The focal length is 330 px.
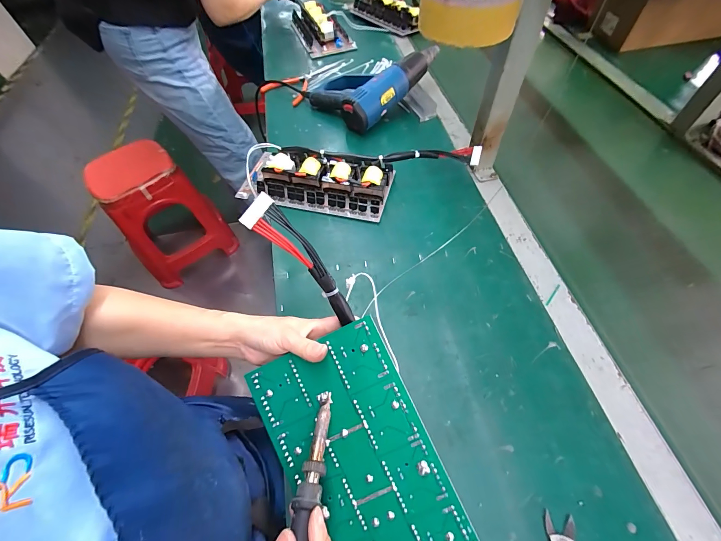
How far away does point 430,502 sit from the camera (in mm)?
297

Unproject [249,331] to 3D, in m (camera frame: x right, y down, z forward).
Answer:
(-0.109, 0.060, 0.319)

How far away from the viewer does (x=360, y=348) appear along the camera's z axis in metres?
0.313

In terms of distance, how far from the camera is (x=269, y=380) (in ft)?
1.053

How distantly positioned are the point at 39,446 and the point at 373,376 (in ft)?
0.746

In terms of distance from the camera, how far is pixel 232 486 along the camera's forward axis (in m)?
0.259

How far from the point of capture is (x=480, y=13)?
1.282ft

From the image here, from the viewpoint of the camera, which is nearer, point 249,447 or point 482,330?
point 249,447

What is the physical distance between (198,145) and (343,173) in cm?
72.7

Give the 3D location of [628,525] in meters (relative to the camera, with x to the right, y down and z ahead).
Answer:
(0.279, 0.265, 0.338)

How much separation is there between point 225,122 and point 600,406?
44.53 inches

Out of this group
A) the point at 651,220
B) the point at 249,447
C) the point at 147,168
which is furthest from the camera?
the point at 147,168

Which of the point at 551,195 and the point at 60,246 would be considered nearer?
the point at 60,246

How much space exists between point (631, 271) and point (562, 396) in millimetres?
258

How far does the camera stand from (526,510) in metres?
0.348

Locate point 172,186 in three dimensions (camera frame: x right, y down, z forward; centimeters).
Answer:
(-65.9, -29.5, 114.0)

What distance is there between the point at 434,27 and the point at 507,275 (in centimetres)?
36.2

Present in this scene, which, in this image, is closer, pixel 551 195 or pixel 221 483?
pixel 221 483

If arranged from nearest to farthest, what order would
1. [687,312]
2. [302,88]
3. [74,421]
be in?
1. [74,421]
2. [687,312]
3. [302,88]

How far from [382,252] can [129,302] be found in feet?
1.165

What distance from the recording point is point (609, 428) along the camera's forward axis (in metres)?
0.386

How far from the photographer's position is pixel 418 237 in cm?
56.4

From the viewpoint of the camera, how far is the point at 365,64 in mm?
892
